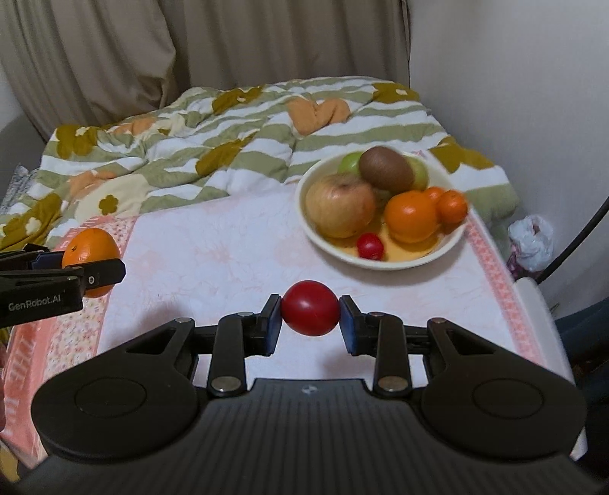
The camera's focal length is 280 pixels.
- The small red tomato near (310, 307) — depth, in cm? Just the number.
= 12.3
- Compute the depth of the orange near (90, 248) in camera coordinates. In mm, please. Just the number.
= 159
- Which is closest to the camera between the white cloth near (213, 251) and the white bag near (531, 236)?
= white cloth
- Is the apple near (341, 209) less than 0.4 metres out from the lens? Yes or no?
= yes
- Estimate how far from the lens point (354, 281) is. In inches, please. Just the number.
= 11.0
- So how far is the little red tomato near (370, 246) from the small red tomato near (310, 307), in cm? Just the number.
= 16.1
